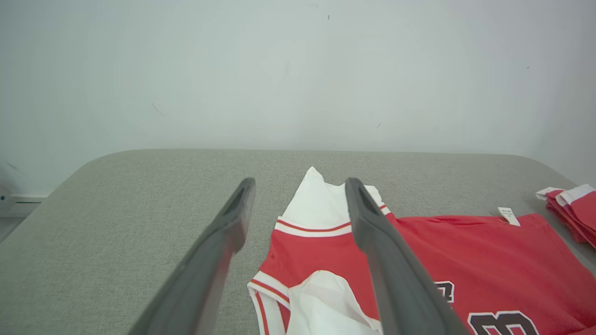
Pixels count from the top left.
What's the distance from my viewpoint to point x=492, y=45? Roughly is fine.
Point x=492, y=45 has a depth from the camera of 54 cm.
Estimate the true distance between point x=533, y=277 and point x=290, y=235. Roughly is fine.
From point x=533, y=277 to point x=290, y=235 it is 30 cm.
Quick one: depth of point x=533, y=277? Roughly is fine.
Along the camera's viewing axis, point x=533, y=277 is 25 cm out.
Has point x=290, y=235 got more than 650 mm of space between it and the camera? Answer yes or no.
no
